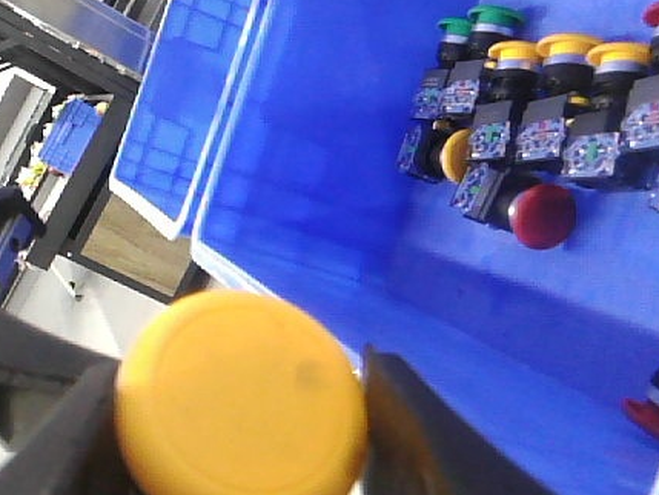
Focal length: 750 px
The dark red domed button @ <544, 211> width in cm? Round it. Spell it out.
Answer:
Four centimetres.
